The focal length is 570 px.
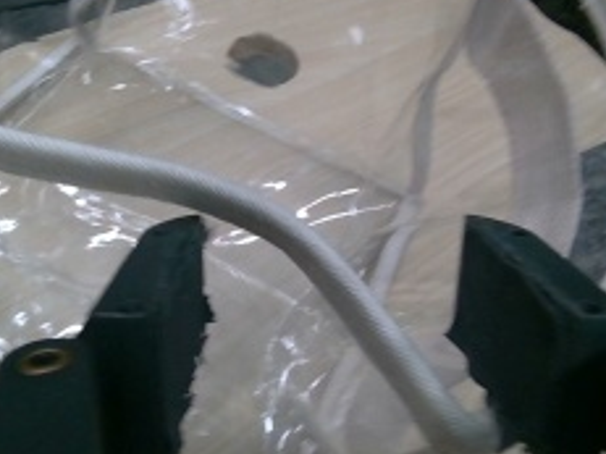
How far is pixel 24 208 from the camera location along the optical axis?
0.300m

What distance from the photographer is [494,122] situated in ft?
1.332

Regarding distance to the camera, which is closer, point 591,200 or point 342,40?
point 591,200

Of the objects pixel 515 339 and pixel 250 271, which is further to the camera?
pixel 250 271

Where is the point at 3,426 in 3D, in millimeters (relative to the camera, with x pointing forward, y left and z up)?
(57, 31, -20)

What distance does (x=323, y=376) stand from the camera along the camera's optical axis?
0.928ft

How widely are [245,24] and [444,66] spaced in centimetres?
15.0

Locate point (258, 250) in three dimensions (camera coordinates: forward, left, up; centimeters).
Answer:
(31.1, 2.5, -1.3)

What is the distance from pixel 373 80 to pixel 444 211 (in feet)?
0.372

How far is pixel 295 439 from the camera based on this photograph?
264 millimetres

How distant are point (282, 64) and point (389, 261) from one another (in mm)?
164

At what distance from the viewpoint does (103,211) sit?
307 millimetres

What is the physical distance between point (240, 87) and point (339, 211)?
4.37 inches

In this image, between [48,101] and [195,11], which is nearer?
[48,101]

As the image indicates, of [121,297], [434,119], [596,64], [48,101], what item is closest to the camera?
[121,297]

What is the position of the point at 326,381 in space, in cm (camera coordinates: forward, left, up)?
(28.1, -1.1, -7.7)

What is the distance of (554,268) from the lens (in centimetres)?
8.5

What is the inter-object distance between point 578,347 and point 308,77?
344 millimetres

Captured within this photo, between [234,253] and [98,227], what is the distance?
0.074 metres

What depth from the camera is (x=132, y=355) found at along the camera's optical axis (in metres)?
0.072

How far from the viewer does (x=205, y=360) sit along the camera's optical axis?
276mm

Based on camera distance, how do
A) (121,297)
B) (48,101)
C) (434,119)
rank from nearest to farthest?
(121,297), (48,101), (434,119)

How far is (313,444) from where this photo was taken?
265mm
